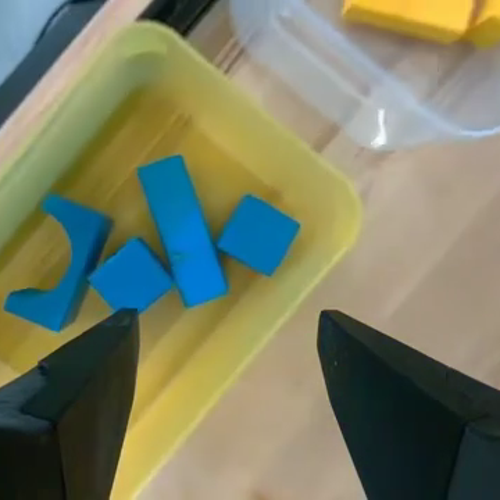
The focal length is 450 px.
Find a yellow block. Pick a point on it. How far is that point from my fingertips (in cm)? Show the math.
Where the fingertips would meet: at (237, 333), depth: about 11.0 cm
Yellow block: at (432, 20), depth: about 22.2 cm
Ahead = object depth - fingertip depth = 22.2 - 11.0 = 11.2 cm
Right of the fingertips: about 10.8 cm
Down from the fingertips: about -13.6 cm
Total distance = sqrt(ahead^2 + right^2 + down^2) = sqrt(11.2^2 + 10.8^2 + (-13.6)^2) = 20.7 cm
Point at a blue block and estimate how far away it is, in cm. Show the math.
Location: (175, 210)
Opposite edges: (159, 162), (207, 301)
Span in the image = sqrt((207 - 159)^2 + (301 - 162)^2) = 147 px
True span: about 7.4 cm
Depth = focal length * true span / span in the image = 450 * 7.4 / 147 = 22.7 cm
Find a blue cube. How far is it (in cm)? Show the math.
Location: (259, 234)
Opposite edges: (231, 218), (287, 252)
Span in the image = sqrt((287 - 231)^2 + (252 - 218)^2) = 66 px
True span: about 3.1 cm
Depth = focal length * true span / span in the image = 450 * 3.1 / 66 = 21.1 cm
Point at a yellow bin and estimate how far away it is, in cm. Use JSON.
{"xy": [152, 106], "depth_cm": 23.9}
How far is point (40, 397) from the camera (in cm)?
6.3
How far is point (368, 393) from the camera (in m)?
0.084
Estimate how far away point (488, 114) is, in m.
0.182
